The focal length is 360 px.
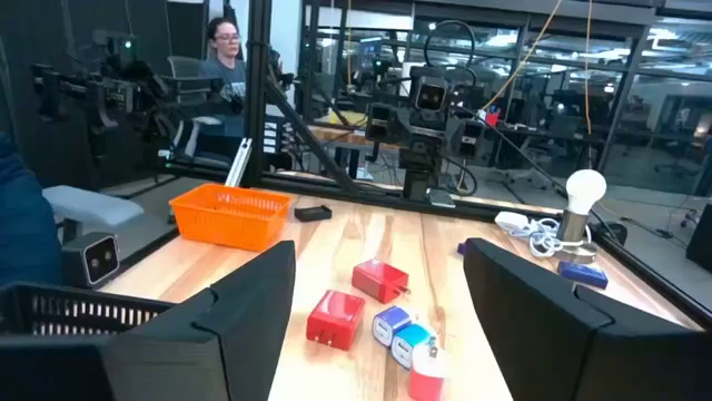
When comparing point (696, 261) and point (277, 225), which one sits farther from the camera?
point (696, 261)

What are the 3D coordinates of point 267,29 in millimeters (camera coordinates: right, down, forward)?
(-172, -331, 701)

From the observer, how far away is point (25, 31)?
5.507ft

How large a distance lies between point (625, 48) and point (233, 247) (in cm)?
474.4

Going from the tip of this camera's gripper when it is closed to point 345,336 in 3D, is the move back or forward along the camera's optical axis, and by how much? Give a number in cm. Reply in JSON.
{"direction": "forward", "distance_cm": 24.6}

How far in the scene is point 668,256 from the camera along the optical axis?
2884 millimetres

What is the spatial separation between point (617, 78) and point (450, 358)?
4639 millimetres

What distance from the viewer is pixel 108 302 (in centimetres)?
30.1

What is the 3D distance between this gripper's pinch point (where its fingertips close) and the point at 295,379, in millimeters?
261

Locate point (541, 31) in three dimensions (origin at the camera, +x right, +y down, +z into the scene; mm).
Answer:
(1973, -1795, 3831)

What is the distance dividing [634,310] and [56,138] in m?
2.443

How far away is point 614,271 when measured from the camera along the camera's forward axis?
59.6cm

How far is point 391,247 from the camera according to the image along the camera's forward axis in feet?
1.903

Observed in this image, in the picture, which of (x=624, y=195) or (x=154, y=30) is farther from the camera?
(x=624, y=195)

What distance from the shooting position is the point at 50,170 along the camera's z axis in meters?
1.862

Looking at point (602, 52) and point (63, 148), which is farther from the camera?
point (602, 52)

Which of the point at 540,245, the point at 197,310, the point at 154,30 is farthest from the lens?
the point at 154,30

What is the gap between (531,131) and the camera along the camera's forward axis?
4.082m

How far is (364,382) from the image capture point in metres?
0.326

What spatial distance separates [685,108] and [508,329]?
499.5cm

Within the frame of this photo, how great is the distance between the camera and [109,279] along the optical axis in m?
0.411

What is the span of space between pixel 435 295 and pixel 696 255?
358.1 centimetres

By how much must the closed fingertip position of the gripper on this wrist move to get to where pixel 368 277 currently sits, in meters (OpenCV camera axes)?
(0.005, 0.078, 0.345)

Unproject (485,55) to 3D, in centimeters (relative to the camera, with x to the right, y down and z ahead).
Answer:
(146.4, -163.9, 407.9)

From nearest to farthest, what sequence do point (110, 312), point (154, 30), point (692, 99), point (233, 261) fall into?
point (110, 312) → point (233, 261) → point (154, 30) → point (692, 99)

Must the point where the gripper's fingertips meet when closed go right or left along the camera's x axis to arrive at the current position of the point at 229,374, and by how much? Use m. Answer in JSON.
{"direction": "left", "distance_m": 0.033}

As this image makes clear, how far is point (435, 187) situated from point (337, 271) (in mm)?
395
